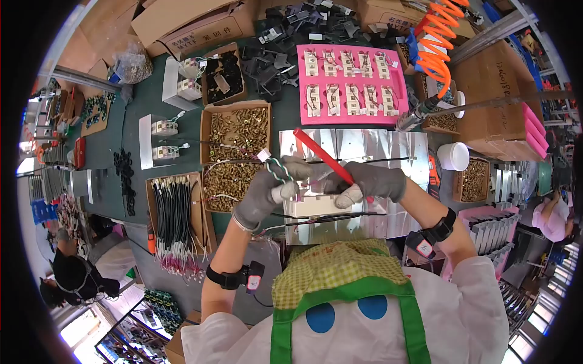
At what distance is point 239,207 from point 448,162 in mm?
670

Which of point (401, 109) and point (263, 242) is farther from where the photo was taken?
point (263, 242)

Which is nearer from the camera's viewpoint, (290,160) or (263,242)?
(290,160)

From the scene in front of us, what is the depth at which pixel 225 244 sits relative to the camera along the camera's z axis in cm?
28.7

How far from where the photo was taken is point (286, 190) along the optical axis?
0.251 metres

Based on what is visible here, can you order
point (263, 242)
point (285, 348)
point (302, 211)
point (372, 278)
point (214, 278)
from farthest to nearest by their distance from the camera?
point (263, 242) → point (214, 278) → point (302, 211) → point (372, 278) → point (285, 348)

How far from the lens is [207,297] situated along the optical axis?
0.907 feet

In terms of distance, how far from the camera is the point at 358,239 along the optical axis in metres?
0.510

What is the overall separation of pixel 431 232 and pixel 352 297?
19.0cm

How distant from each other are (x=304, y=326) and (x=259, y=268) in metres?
0.183

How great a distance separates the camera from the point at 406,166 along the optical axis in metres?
0.496

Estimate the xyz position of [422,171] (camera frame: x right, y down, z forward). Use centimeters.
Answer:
(37.7, -3.4, 49.6)

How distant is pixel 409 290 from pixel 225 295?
0.320 m

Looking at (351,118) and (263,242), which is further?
(263,242)

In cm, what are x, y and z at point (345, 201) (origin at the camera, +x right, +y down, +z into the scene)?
(6.2, 2.8, 26.4)

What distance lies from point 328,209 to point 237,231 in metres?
0.153

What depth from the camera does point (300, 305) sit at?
0.638ft

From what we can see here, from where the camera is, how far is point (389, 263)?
268 mm

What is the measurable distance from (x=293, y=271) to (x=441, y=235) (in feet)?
0.911

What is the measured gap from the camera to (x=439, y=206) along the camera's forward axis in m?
0.261

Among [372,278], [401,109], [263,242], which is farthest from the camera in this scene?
[263,242]

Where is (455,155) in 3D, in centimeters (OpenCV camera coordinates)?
(50.5, -8.7, 45.6)

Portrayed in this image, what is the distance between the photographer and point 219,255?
0.945 ft
